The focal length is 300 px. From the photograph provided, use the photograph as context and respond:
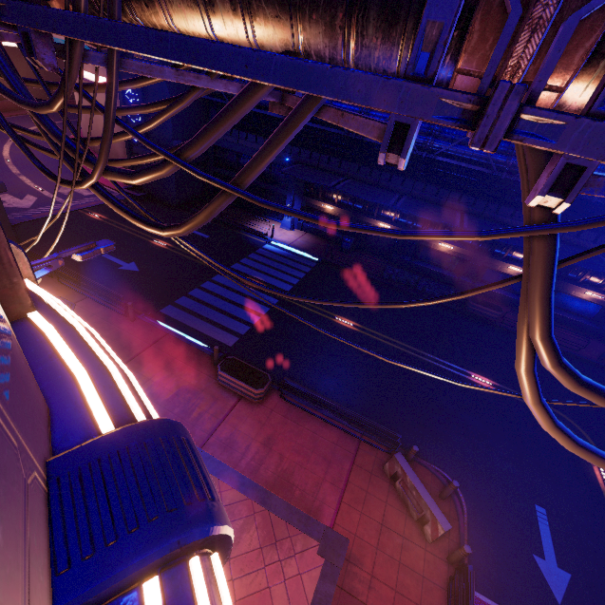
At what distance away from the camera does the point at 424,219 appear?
23580mm

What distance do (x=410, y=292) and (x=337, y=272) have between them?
561 cm

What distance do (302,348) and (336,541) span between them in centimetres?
836

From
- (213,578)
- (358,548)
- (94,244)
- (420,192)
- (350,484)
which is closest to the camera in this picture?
(213,578)

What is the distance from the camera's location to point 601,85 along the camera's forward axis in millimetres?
1704

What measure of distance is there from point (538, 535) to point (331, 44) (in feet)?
49.9

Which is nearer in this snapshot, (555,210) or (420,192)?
(555,210)

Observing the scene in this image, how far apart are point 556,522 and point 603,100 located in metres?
15.0

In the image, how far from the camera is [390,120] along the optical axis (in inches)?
83.7

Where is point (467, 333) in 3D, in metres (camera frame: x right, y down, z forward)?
(10.75, 2.04, 19.82)

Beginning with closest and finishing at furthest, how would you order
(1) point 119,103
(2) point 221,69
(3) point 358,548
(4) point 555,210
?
1. (4) point 555,210
2. (2) point 221,69
3. (3) point 358,548
4. (1) point 119,103

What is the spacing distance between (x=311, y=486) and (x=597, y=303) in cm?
2396

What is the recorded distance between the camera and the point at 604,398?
10.2 ft

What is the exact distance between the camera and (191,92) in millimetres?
3974

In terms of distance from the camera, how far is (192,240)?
909 inches

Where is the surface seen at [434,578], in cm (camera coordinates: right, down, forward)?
(384, 805, 885)

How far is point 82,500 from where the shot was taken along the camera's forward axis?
104 centimetres

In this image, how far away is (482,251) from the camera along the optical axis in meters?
23.4

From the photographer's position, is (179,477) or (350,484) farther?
(350,484)

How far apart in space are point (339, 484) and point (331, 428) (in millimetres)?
2097

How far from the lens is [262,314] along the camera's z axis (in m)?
17.5

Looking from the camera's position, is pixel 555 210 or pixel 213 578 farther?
pixel 555 210

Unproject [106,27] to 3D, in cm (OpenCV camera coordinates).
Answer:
(-172, -242, 268)
